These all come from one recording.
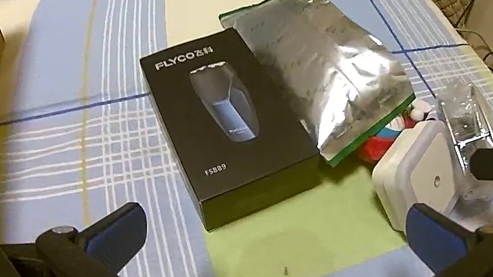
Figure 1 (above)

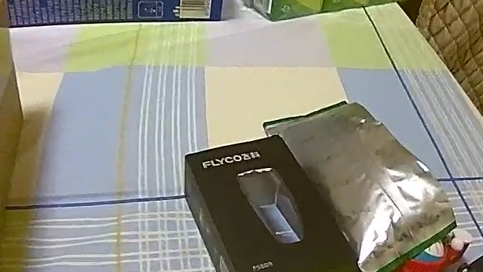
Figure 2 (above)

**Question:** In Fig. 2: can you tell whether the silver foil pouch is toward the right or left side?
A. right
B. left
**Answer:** A

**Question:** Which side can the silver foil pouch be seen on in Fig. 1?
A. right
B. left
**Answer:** A

